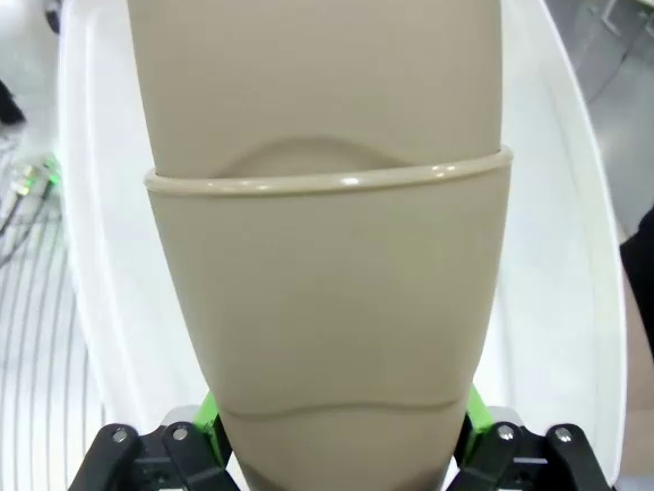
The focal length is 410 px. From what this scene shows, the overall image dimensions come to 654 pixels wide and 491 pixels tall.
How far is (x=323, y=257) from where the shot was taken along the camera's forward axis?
0.203 feet

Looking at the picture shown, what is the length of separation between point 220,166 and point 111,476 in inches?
2.81

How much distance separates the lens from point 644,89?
2.31 m

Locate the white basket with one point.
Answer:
[94,252]

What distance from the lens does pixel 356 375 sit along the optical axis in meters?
0.07

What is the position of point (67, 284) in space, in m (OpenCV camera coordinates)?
(-0.391, 0.058, 0.526)

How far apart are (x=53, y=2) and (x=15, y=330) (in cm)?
47.0

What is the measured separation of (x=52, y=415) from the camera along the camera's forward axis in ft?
1.41

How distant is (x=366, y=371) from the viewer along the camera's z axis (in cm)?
7.2

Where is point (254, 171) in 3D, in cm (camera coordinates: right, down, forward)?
(-1.1, -1.1, 6.0)

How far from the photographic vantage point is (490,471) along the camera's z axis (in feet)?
0.26

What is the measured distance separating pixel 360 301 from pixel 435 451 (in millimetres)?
54

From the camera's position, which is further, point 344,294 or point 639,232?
point 639,232

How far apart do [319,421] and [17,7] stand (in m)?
0.53

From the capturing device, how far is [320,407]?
0.252 feet

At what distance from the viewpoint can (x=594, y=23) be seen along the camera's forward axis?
65.67 inches

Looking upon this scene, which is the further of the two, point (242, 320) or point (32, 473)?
point (32, 473)

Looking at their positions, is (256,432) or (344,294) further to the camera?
(256,432)
